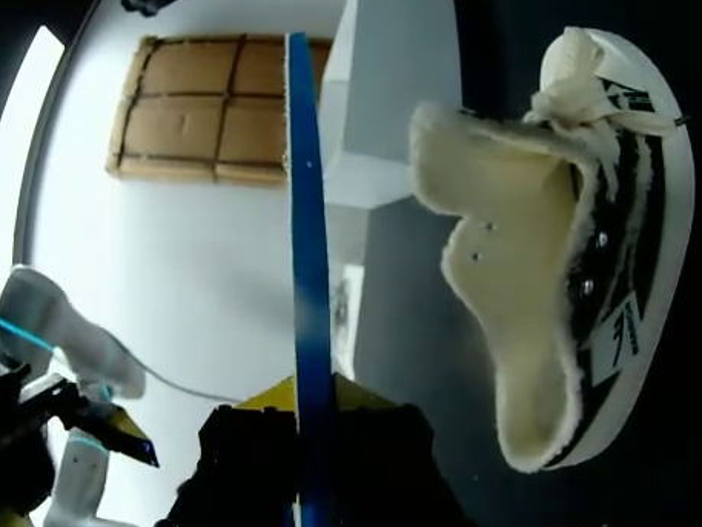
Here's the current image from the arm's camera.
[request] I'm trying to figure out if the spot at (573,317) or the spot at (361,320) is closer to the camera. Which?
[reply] spot at (573,317)
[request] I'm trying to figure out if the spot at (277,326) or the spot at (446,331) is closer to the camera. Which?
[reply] spot at (446,331)
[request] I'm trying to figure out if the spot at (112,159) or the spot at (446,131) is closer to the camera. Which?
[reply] spot at (446,131)
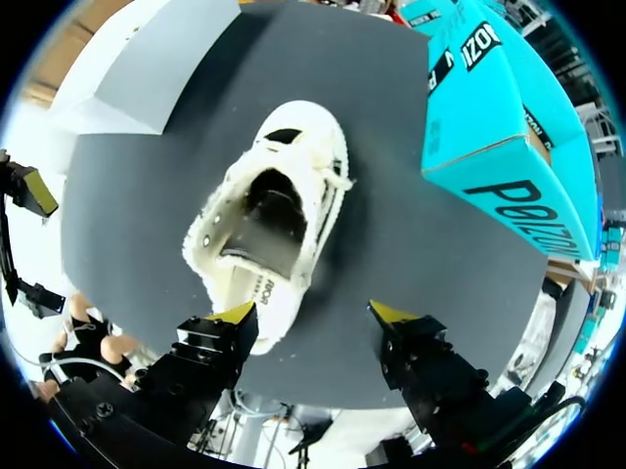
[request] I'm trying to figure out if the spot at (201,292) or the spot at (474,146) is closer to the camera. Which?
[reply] spot at (474,146)
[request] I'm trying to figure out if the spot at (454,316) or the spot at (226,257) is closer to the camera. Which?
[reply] spot at (226,257)
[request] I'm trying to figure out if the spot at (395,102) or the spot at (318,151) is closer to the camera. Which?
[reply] spot at (318,151)
